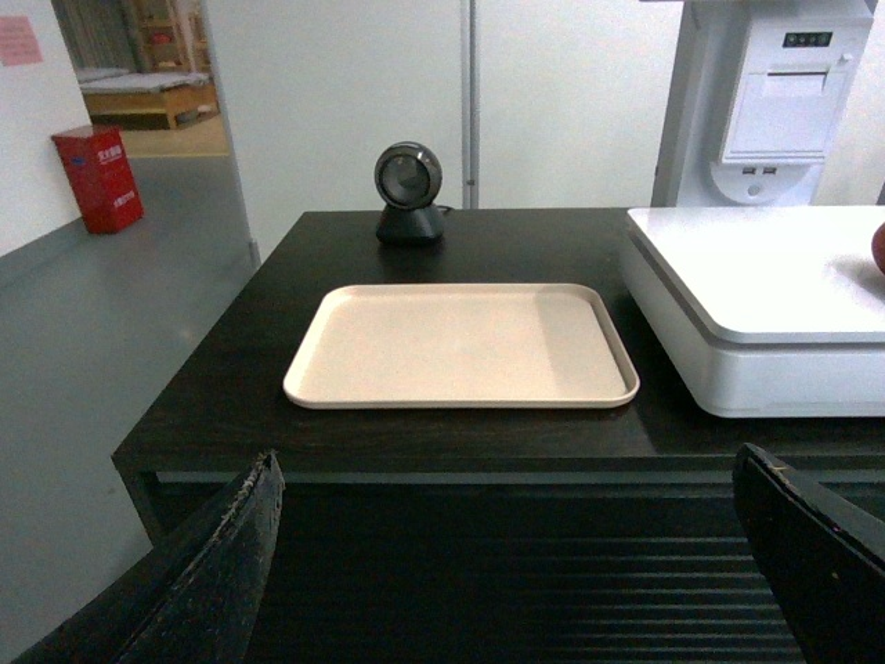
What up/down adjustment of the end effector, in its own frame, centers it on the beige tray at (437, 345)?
20.9 cm down
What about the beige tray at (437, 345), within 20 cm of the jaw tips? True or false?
false
